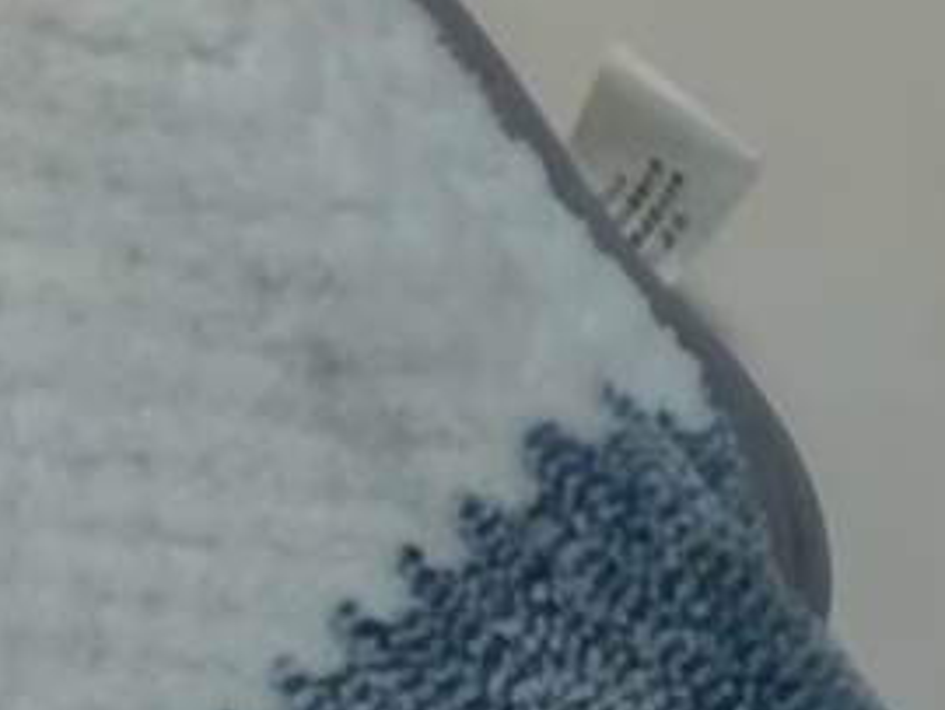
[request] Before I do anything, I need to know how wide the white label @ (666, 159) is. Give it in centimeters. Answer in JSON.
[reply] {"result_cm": 1.9}
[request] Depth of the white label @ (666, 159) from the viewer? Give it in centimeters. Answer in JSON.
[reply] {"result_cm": 23.2}
